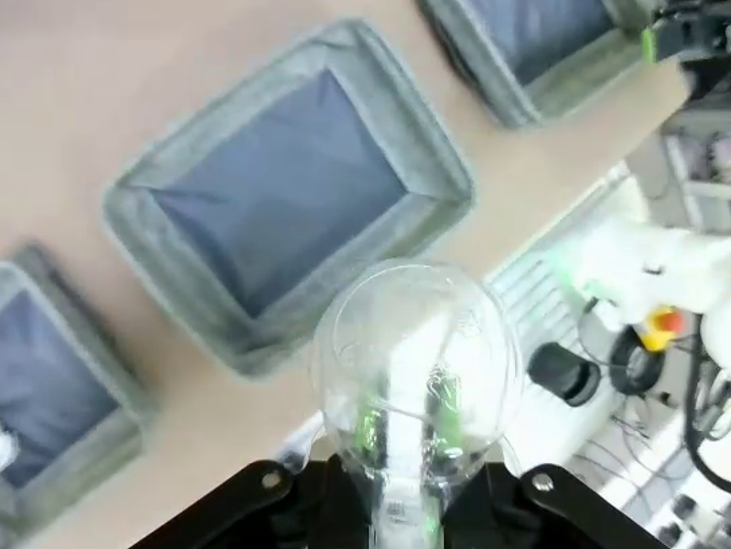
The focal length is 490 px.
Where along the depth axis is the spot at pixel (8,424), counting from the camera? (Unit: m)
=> It's 0.414 meters away.
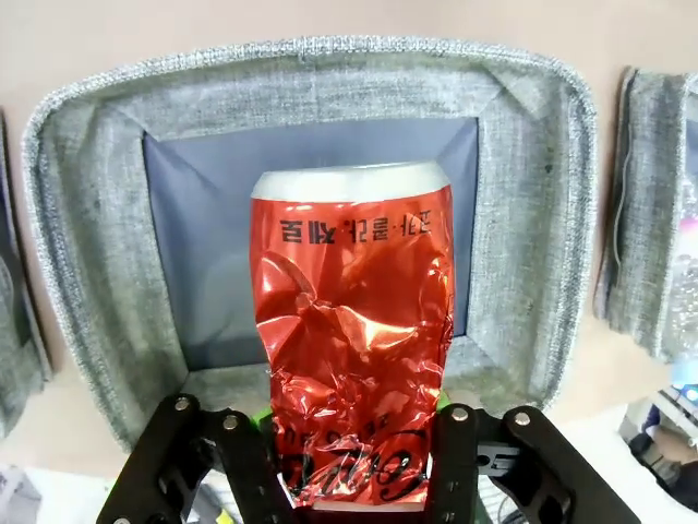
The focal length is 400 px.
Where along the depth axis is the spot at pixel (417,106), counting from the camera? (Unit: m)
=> It's 0.220 meters away.
